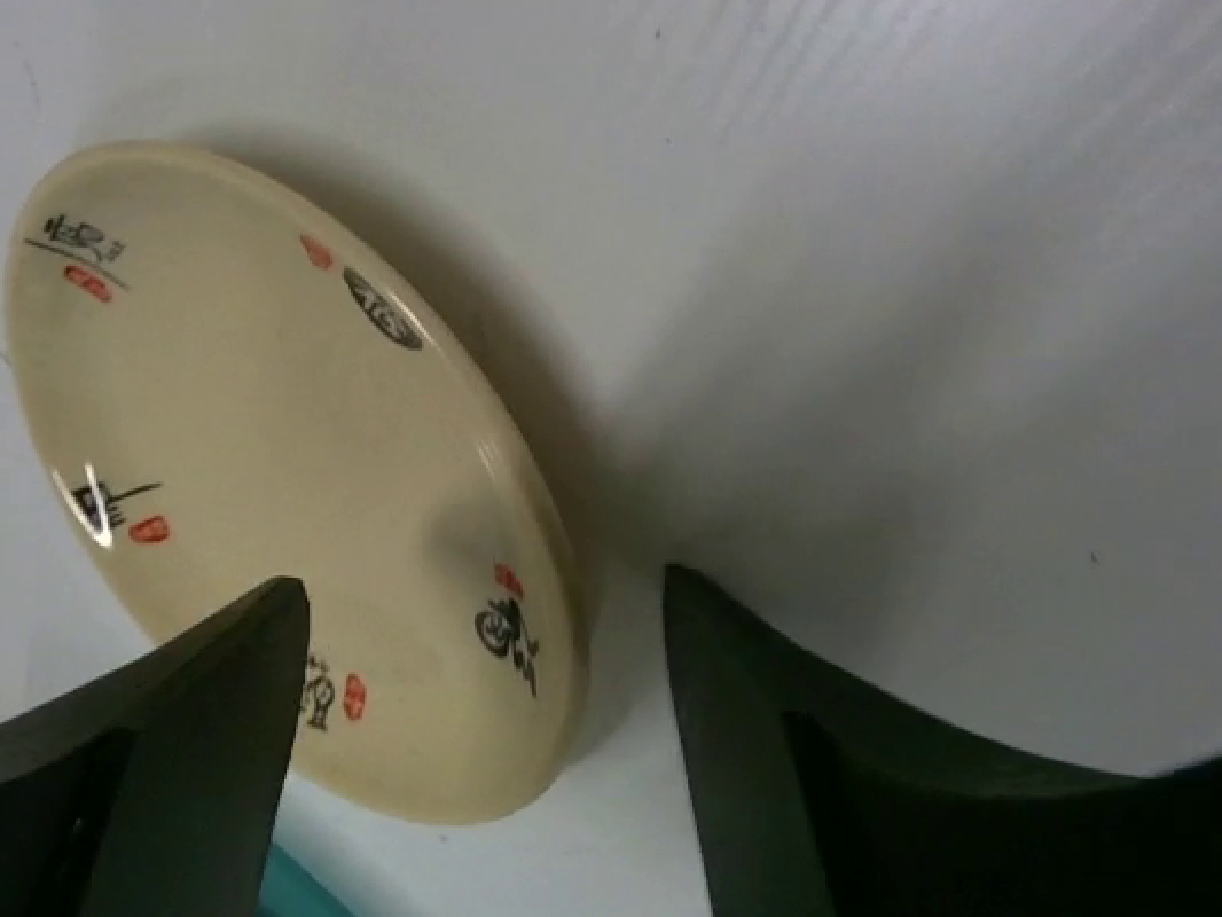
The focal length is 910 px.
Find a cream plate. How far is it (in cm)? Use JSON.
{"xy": [251, 404], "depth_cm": 18.4}
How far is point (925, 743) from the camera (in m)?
0.08
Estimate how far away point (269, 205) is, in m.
0.14
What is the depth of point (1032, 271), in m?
0.10
